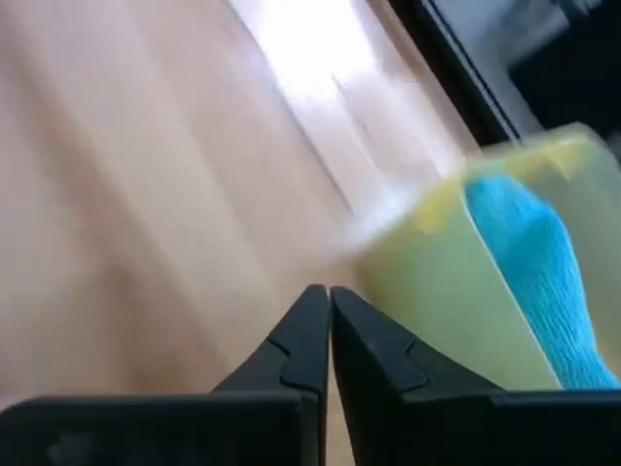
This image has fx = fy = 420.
Operator: Kindly provide the distance between the spot at (x=36, y=260) and the spot at (x=404, y=365). [m]
Robot: 0.117
Operator: distance camera the spot at (x=342, y=421)
[m]
Robot: 0.159
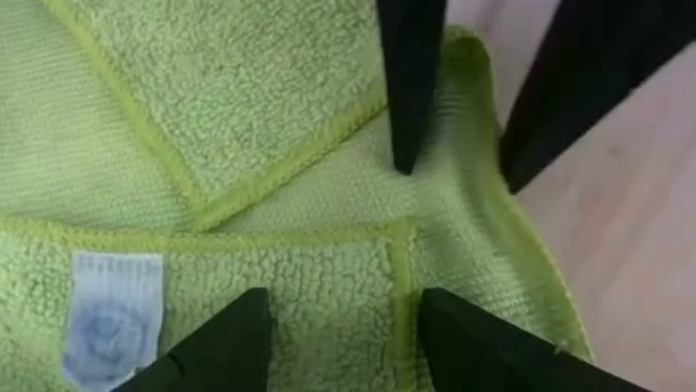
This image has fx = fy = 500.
Operator: Kindly provide the distance between the spot at (x=40, y=139) and the spot at (x=151, y=315). [m]
Robot: 0.061
Operator: distance camera the spot at (x=9, y=76)
[m]
Robot: 0.136
